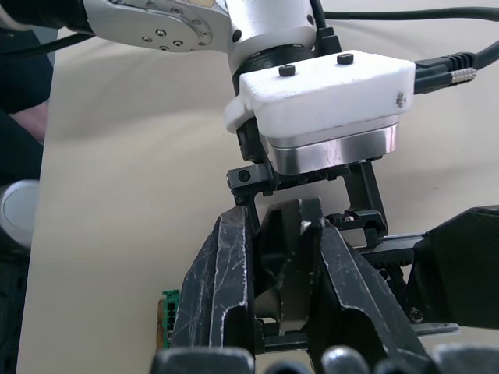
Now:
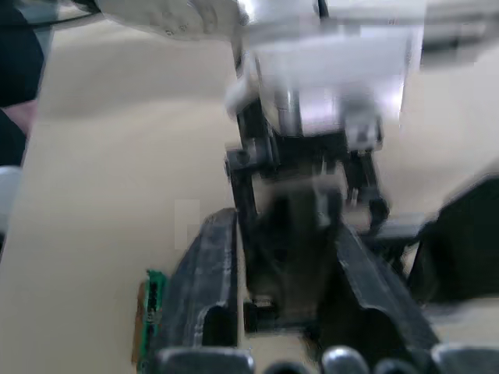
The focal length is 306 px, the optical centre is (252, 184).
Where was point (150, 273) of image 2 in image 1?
[167, 293]
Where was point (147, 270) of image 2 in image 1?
[164, 292]
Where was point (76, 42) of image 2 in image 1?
[78, 59]
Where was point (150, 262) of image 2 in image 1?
[166, 283]
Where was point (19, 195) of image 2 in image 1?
[38, 219]
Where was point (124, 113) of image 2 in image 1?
[130, 130]
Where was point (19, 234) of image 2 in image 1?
[42, 257]
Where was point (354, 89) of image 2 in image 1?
[348, 131]
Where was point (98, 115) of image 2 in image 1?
[105, 134]
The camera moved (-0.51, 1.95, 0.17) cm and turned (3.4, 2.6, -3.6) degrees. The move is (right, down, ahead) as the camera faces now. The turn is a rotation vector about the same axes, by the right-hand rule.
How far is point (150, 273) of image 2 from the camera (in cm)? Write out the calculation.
In image 1: (167, 293)
Lens distortion: small
With the camera's turn undone = (167, 293) rotated by (-3.4, -2.6, 3.6) degrees = (142, 309)
Disparity in y = 309 - 273 = 36 px
Pixels from centre = 309 - 184 = 125 px
Depth = (focal length * move down - pixels from centre * move ahead) / disparity = (306 * 1.95 - 125 * 0.17) / 36 = (596.7 - 21.25) / 36 = 575.45 / 36 = 16.0 cm
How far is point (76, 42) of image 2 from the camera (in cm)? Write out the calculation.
In image 1: (78, 59)
Lens distortion: small
With the camera's turn undone = (78, 59) rotated by (-3.4, -2.6, 3.6) degrees = (71, 66)
Disparity in y = 66 - 42 = 24 px
Pixels from centre = 66 - 184 = -118 px
Depth = (focal length * move down - pixels from centre * move ahead) / disparity = (306 * 1.95 - (-118) * 0.17) / 24 = (596.7 - (-20.06)) / 24 = 616.76 / 24 = 25.7 cm
